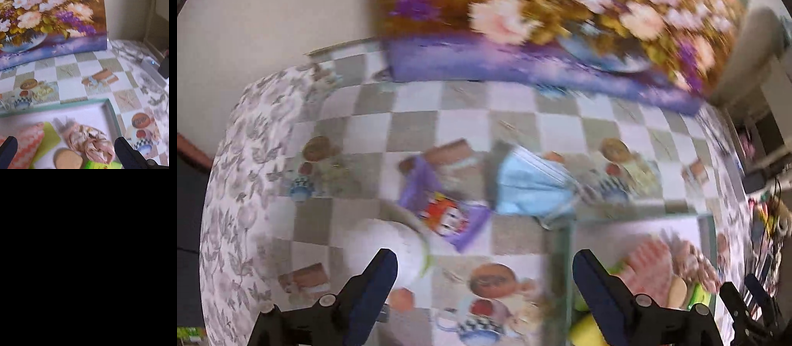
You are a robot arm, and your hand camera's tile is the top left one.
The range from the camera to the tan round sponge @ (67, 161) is 0.17 m.
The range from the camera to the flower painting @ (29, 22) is 0.29 m.
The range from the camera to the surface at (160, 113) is 0.26 m.
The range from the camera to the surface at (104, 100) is 0.24 m.
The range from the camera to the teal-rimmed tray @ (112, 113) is 0.23 m.
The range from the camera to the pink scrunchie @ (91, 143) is 0.17 m.
